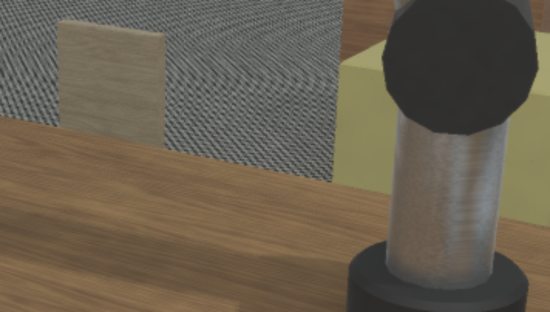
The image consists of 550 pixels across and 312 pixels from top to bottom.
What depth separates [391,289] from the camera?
0.701 meters

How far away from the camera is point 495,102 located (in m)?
0.654

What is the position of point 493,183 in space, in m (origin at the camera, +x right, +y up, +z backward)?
(0.118, -0.015, -0.695)

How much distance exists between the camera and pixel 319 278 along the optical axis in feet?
2.608

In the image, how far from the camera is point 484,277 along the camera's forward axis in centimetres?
71.4

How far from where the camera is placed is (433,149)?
681mm

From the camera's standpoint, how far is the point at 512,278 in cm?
72.2

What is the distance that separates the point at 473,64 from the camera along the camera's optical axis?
2.131 feet

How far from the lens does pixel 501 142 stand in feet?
2.262

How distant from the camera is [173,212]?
2.931 ft
